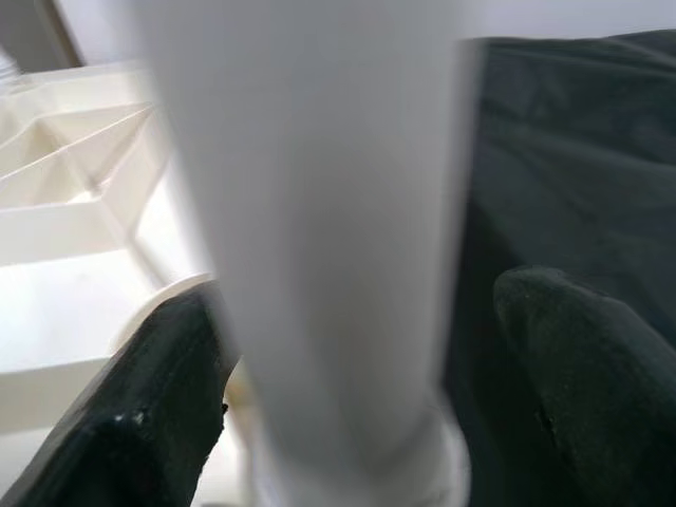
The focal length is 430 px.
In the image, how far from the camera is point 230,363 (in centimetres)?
7.7

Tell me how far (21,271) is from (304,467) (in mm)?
290

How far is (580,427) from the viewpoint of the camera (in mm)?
68

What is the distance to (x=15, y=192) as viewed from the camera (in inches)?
13.80

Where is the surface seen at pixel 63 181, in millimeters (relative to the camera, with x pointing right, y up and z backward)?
(-244, 59, -377)

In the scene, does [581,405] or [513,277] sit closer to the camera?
[581,405]

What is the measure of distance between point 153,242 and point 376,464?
267mm

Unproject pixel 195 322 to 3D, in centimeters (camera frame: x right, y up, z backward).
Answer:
(-2.4, -1.3, -7.2)

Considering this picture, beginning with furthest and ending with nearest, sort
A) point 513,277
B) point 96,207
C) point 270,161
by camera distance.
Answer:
point 96,207
point 513,277
point 270,161

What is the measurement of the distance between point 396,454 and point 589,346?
0.04m

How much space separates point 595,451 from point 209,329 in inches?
2.54

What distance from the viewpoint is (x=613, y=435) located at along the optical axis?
6.2 centimetres

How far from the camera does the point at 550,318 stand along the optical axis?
7.8cm

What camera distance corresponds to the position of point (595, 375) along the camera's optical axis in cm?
6.6

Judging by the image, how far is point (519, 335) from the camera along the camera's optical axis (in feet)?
0.29

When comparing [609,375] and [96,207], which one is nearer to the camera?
[609,375]

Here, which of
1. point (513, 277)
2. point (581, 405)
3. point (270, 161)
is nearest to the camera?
point (270, 161)

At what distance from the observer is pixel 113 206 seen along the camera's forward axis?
0.32 meters

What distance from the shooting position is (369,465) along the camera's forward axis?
0.07 m

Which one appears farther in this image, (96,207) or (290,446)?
(96,207)

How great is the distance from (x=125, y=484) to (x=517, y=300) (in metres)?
0.08

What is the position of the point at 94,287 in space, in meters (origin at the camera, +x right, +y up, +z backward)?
(-0.150, -0.025, -0.261)

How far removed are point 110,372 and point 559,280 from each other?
81 millimetres
